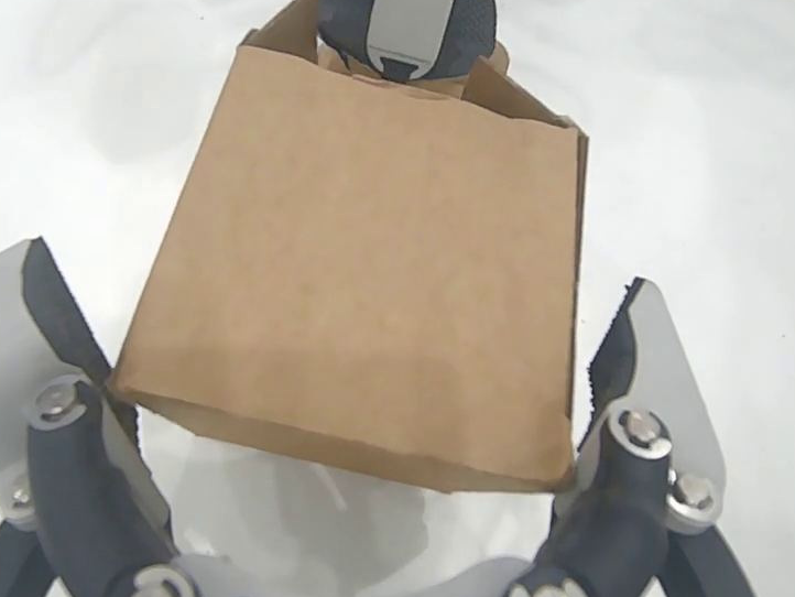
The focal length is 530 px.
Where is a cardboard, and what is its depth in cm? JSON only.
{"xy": [367, 271], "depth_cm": 10.3}
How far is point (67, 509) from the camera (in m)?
0.067
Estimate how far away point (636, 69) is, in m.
0.246
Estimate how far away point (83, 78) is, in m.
0.210
